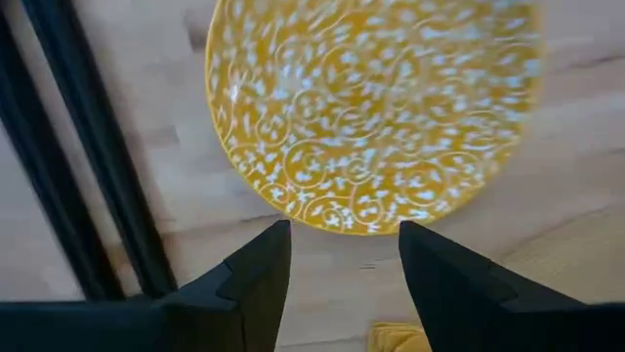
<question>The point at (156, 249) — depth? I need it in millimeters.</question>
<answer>Approximately 280 mm.</answer>
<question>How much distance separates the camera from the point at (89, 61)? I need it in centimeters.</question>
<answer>Approximately 24.2 cm.</answer>
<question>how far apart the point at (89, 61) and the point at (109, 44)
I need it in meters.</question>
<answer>About 0.021 m.</answer>
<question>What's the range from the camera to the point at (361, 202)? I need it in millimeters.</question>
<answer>Roughly 246 mm from the viewpoint.</answer>
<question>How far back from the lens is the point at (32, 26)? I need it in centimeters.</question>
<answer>Its depth is about 23.6 cm.</answer>
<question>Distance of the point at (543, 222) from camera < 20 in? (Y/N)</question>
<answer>Y</answer>
